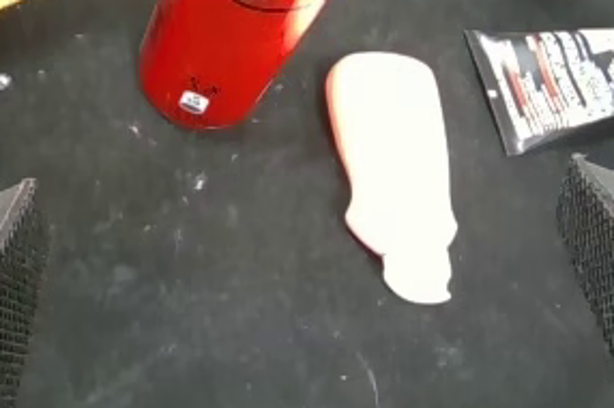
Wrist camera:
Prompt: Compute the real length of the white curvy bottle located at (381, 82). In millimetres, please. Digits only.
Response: 116

